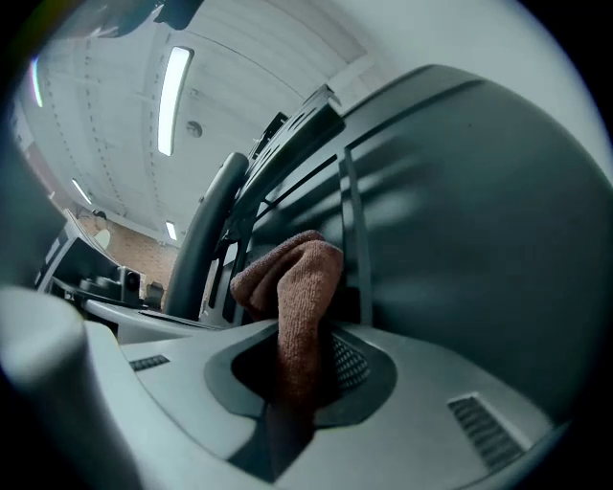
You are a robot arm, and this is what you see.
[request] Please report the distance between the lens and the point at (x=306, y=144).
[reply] Maybe 0.106 metres.
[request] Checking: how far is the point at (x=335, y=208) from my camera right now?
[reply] It's roughly 0.167 metres from the lens.
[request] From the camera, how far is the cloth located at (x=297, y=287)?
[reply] I'd estimate 0.087 metres.
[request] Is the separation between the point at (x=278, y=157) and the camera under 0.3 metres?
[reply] Yep.
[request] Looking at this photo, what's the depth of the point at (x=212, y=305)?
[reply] It's roughly 0.340 metres from the lens.
